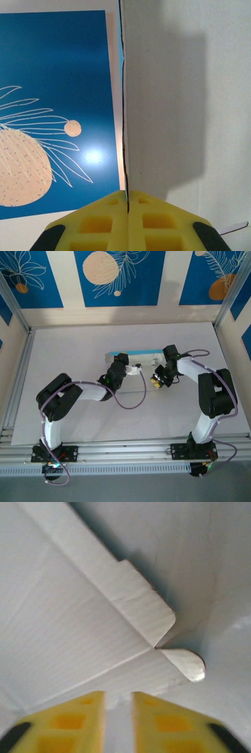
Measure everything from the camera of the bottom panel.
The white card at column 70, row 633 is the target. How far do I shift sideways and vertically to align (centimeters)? 3.0 centimeters left, then 1.1 centimeters up
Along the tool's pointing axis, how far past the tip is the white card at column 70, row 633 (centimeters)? around 4.4 centimeters
